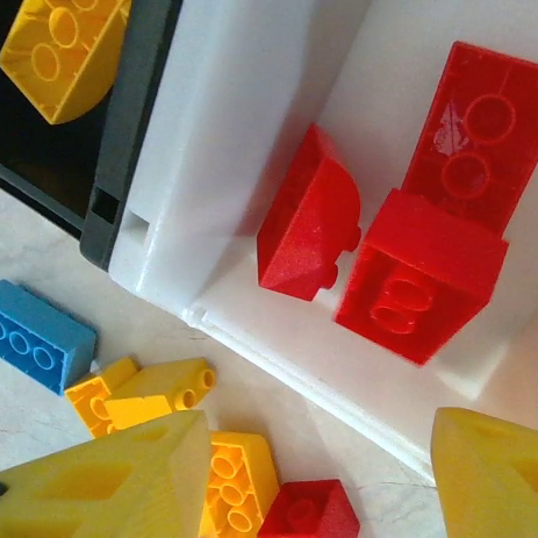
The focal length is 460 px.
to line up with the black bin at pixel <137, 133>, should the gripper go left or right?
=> left
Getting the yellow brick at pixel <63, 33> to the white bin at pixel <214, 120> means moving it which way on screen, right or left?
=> right
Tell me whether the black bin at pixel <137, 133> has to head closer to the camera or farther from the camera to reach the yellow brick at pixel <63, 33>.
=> farther
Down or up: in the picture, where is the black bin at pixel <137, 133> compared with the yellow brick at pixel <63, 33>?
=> down
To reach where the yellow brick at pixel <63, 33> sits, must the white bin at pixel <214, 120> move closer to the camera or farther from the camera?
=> farther
